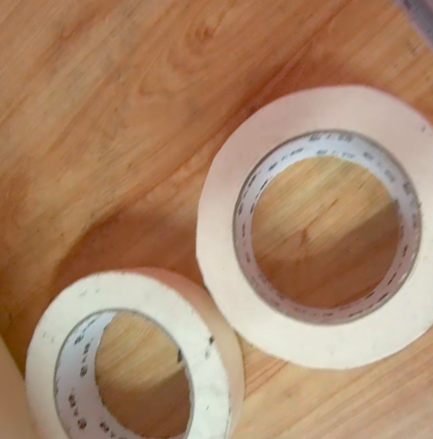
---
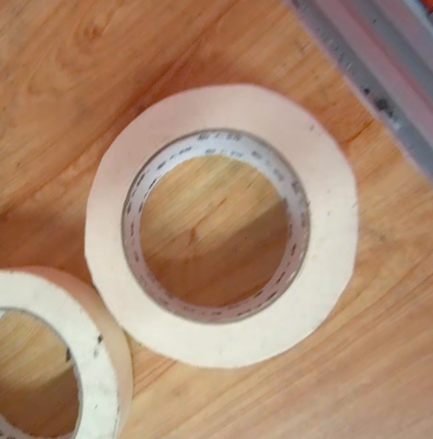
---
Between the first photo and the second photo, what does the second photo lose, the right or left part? left
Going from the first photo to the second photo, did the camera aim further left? no
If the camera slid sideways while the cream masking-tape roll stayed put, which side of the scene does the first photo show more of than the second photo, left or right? left
